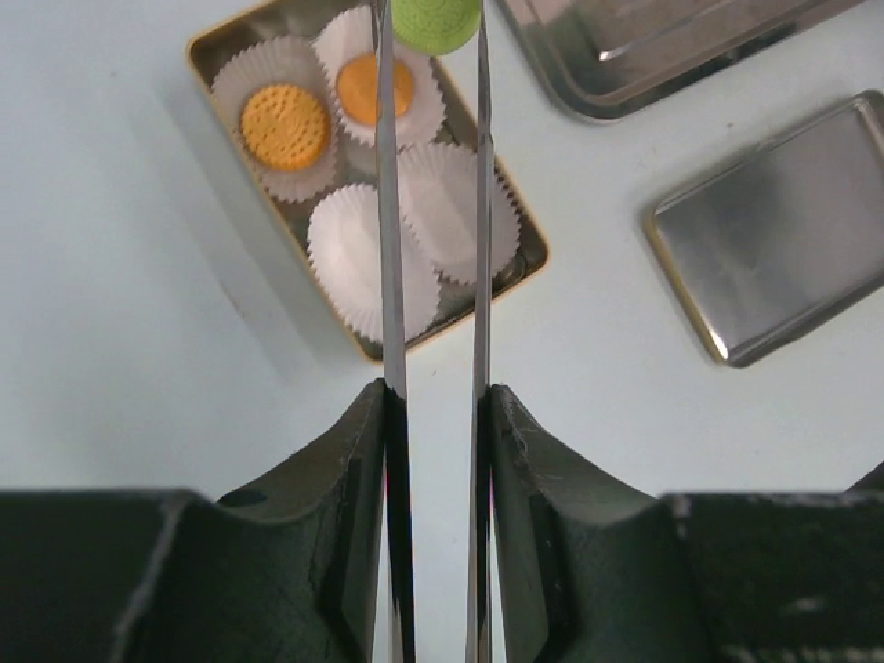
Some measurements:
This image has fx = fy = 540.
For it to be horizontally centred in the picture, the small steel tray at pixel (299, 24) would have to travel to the right.
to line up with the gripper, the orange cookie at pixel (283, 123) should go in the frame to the right.
